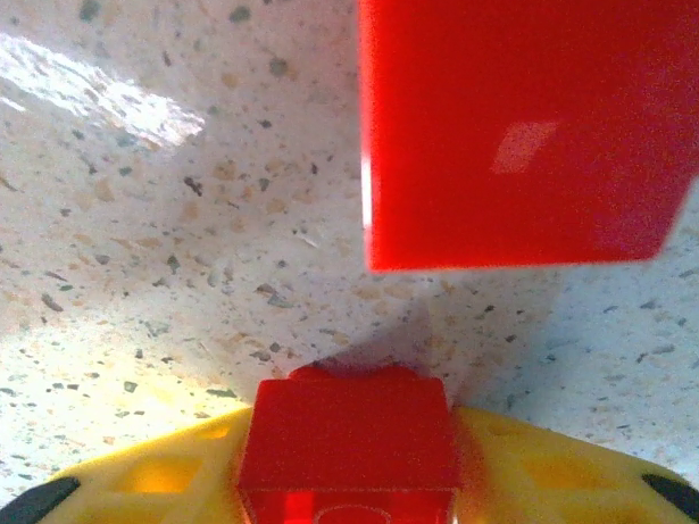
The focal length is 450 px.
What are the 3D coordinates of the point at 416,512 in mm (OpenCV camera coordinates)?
(12, 43, 76)

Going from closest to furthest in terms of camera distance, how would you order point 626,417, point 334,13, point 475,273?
point 334,13 → point 475,273 → point 626,417

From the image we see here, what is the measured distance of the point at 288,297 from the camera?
0.072 metres

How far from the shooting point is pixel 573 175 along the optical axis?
4.9 cm

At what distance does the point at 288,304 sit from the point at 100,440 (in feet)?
0.201

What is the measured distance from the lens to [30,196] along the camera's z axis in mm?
62

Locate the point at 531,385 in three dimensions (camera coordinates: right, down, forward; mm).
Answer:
(35, 24, 84)

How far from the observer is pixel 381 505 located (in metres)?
0.075

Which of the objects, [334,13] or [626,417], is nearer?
[334,13]

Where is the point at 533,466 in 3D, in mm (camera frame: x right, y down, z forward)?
(29, 33, 70)

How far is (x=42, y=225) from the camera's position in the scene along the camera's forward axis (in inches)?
2.54

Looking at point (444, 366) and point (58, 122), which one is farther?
point (444, 366)

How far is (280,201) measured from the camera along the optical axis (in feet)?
0.203

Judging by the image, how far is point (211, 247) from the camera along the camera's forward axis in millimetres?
66

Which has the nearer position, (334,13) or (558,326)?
(334,13)

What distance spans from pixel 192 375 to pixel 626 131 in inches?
3.09

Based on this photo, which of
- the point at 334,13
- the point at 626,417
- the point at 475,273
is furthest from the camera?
the point at 626,417

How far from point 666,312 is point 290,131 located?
0.067 meters

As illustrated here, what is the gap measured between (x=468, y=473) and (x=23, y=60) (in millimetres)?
87

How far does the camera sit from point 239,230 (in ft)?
0.212

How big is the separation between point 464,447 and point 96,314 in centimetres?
6.8

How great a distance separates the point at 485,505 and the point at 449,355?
0.024m

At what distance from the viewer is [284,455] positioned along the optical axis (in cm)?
6.9
